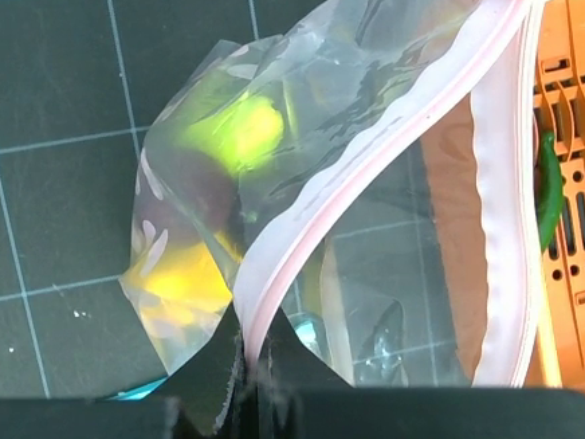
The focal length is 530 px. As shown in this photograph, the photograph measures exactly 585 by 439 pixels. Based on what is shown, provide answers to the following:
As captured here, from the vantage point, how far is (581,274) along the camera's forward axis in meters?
0.450

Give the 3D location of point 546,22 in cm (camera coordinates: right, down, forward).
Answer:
(19.9, -15.4, 42.7)

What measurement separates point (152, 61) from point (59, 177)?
0.111 metres

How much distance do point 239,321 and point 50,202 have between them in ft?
1.044

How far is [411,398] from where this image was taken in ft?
0.112

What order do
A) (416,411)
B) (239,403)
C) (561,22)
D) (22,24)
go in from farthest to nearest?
(561,22) → (22,24) → (239,403) → (416,411)

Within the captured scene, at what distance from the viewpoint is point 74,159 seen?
388 mm

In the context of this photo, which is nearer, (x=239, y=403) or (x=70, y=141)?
(x=239, y=403)

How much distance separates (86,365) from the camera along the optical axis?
0.399 metres

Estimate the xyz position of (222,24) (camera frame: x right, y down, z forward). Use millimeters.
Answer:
(-53, -146, 402)

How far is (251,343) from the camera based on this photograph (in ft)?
0.349

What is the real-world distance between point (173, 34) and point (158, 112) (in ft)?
0.192

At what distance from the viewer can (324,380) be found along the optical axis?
87 mm

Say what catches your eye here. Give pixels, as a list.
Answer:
- zipper (501, 189)
- green round fruit (232, 134)
- yellow pepper (179, 283)

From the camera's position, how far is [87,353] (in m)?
0.399

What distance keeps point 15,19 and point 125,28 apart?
78mm

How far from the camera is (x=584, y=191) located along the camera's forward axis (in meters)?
0.447

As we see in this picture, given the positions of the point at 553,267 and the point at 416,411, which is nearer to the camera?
the point at 416,411
